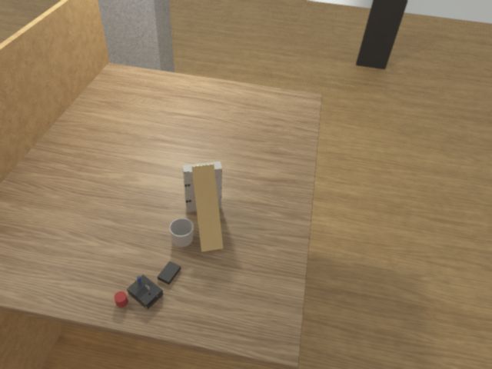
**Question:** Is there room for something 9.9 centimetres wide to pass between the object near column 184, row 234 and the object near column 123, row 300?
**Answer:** Yep.

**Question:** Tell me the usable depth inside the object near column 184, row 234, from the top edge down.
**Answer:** Approximately 5.1 centimetres.

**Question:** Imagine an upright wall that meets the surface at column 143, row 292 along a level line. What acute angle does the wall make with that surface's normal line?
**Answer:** Approximately 0 degrees.

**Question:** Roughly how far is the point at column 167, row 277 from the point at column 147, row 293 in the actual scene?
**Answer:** Approximately 6.7 centimetres.

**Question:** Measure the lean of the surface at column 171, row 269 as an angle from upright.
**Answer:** Approximately 90 degrees.

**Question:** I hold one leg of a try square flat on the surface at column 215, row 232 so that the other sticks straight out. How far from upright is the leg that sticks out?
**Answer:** Approximately 48 degrees.

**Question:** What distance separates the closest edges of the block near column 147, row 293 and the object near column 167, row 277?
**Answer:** Approximately 2.2 centimetres.

